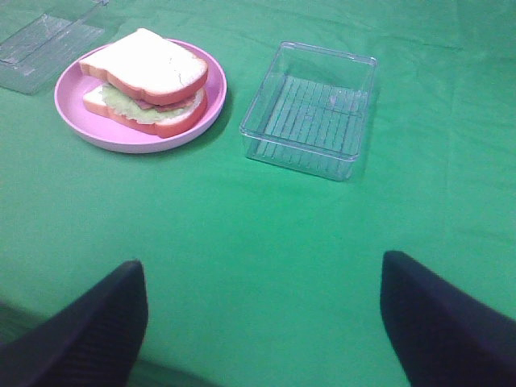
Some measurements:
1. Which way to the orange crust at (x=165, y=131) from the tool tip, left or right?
left
